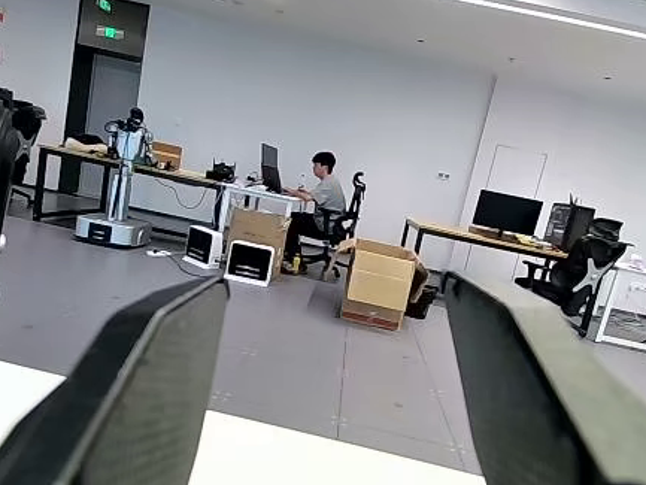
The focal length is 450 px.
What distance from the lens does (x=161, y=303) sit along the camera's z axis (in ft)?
0.248

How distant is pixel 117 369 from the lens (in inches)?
2.49

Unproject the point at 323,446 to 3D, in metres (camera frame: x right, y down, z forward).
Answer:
(0.001, 0.183, 0.410)

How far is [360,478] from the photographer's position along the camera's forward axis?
37.7cm

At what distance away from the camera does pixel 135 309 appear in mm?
75

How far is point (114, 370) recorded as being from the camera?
0.063 metres

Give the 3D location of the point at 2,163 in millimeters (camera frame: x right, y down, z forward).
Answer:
(-696, -173, 1027)

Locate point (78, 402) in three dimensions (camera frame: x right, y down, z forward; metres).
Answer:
(-0.030, 0.020, 0.059)

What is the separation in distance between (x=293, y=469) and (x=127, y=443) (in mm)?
354

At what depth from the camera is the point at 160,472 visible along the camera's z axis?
0.069 m

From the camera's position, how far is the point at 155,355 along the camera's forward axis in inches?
2.73

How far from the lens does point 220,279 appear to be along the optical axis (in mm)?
97

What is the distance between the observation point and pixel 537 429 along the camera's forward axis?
0.062 metres
